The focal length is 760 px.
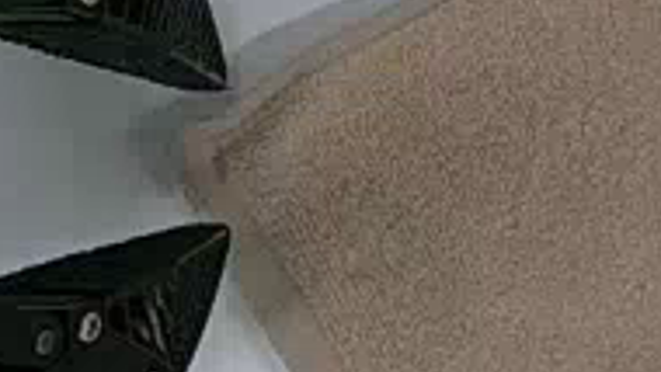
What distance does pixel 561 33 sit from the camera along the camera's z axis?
0.779 ft

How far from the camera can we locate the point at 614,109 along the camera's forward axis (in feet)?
0.81

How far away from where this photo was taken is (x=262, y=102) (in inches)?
8.60

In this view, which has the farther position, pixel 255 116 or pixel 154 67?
pixel 255 116

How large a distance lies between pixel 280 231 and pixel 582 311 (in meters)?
0.11

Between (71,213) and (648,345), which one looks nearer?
(71,213)

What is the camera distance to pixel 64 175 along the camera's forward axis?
21.3 cm

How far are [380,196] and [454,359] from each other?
0.200ft

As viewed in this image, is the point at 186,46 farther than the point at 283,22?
No

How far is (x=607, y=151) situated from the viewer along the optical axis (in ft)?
0.81

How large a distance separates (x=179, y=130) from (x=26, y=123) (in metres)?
0.04

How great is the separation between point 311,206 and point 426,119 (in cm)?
4.3

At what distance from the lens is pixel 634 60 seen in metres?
0.25

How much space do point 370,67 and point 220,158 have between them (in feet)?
0.16

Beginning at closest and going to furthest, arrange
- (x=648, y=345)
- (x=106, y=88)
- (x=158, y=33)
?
(x=158, y=33) → (x=106, y=88) → (x=648, y=345)

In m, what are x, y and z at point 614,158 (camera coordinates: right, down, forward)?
(0.098, -0.009, 0.249)

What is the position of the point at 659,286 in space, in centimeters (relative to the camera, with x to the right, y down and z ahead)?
(12.0, 3.8, 26.3)

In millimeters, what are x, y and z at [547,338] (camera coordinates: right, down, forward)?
(75, 53, 254)

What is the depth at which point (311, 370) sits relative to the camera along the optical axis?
235mm

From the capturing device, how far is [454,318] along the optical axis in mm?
243

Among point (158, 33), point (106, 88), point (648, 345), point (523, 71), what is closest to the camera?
point (158, 33)

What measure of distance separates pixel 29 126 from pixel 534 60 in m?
0.14

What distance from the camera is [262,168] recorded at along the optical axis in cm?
22.0
